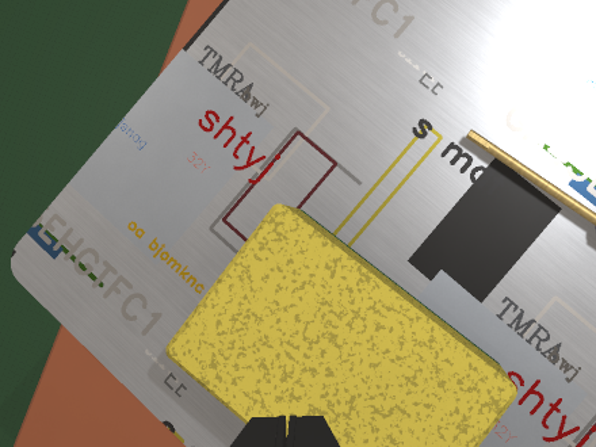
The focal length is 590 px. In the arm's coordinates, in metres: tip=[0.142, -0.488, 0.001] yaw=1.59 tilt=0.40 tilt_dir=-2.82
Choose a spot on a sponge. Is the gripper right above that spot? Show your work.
Sponge: at (336, 346)
Where the gripper would land: (341, 349)
Offset right in the image ≈ -0.001 m
Offset up in the image ≈ 0.001 m
Image right, in the arm's axes = (cos(yaw), sin(yaw)) = (cos(1.59), sin(1.59)) = (-0.019, 1.000)
Image up, in the arm's axes = (-sin(yaw), cos(yaw)) = (-1.000, -0.019)
Move = offset right × image right + offset up × image up = -0.001 × (-0.019, 1.000) + 0.001 × (-1.000, -0.019) = (-0.001, -0.001) m
New position = tip + move = (0.142, -0.488) + (-0.001, -0.001) = (0.141, -0.489) m
Distance to move = √((-0.001)² + (-0.001)²) = 0.001 m
Lined up (within 0.02 m)? 0.001 < 0.02, so yes
